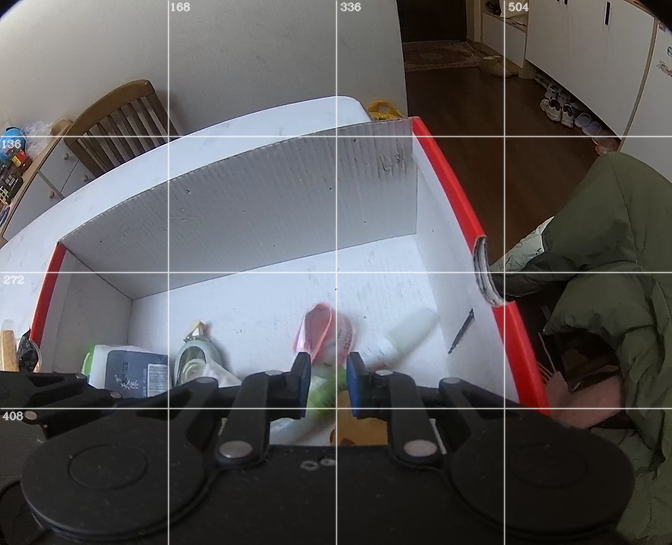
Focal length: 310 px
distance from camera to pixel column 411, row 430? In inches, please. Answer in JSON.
{"answer_in": 2.5}
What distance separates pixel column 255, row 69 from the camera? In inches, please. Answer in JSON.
{"answer_in": 33.2}
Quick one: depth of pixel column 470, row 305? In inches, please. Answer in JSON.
{"answer_in": 4.9}
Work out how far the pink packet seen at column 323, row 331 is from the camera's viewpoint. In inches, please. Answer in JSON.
{"answer_in": 7.2}
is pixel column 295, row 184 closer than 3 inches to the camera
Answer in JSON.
{"answer": false}
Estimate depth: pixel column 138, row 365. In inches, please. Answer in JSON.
{"answer_in": 7.3}
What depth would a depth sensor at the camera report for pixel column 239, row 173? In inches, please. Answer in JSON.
{"answer_in": 6.5}
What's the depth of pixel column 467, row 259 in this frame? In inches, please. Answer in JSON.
{"answer_in": 4.4}
